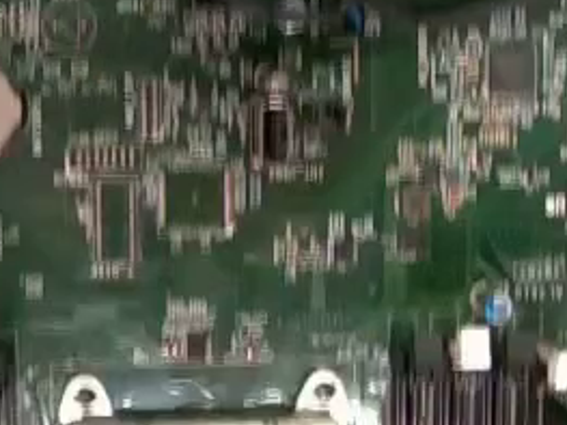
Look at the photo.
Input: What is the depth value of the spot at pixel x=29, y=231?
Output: 19.2 cm
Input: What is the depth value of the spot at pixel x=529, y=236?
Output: 21.2 cm
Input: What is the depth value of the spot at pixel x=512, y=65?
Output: 20.5 cm
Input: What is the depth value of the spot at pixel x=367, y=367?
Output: 21.0 cm
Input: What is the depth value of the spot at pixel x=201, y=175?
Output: 19.7 cm
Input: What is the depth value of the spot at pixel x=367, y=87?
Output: 20.0 cm
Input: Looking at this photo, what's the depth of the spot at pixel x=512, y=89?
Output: 20.6 cm
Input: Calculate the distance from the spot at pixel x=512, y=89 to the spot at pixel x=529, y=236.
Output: 3.5 cm
